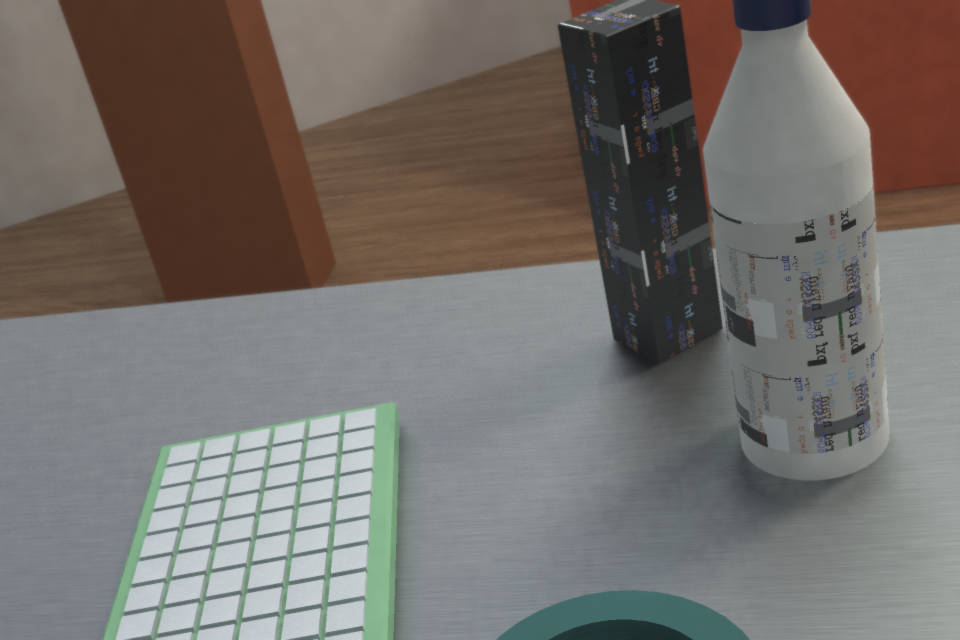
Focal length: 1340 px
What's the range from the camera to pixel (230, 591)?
59.4 cm.

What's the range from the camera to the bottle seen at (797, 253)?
54.9 cm.

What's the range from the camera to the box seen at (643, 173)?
66.7 cm.

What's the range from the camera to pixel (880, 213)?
236.5 cm.

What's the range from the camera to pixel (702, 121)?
241.8 cm.

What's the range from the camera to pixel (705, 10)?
231.4 cm.

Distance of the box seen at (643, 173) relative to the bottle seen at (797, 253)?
13.5 cm.

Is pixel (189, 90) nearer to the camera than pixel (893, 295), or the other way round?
Pixel (893, 295).

